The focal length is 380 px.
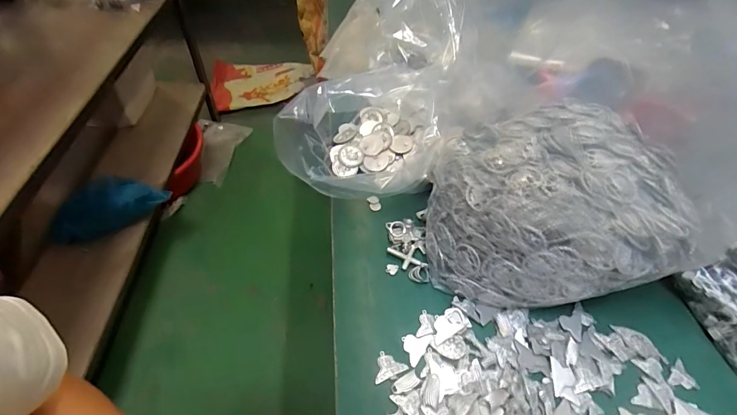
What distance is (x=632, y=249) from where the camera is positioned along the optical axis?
0.35m

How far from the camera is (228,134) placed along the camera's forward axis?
161.0 centimetres

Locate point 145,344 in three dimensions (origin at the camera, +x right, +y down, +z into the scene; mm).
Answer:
(-652, 399, 1114)

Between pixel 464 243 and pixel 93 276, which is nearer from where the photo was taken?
pixel 464 243

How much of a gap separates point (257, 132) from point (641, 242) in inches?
58.50

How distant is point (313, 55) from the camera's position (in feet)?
5.05

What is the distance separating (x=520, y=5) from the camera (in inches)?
37.46

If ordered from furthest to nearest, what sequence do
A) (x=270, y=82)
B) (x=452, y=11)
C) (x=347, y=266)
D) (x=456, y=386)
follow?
(x=270, y=82) > (x=452, y=11) > (x=347, y=266) > (x=456, y=386)

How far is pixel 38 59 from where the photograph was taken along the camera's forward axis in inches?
38.41

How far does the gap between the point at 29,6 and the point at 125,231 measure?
24.27 inches

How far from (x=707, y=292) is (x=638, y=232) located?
17.2 centimetres

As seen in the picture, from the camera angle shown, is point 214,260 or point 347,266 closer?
point 347,266

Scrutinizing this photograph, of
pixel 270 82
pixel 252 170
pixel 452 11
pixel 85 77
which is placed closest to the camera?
pixel 452 11

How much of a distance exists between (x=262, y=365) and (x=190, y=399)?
194mm

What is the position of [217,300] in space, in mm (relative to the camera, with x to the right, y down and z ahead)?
(-476, 294, 1200)

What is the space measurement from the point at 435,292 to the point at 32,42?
3.942ft

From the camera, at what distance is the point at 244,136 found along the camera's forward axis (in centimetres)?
161.9

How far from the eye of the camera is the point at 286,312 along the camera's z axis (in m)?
1.17

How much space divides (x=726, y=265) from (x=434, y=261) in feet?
1.08

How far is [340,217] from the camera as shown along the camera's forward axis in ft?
1.68

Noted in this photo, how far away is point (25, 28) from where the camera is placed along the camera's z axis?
38.35 inches

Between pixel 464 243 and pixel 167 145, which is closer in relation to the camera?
pixel 464 243

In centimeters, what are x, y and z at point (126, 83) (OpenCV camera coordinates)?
(-76.2, -39.1, 120.3)
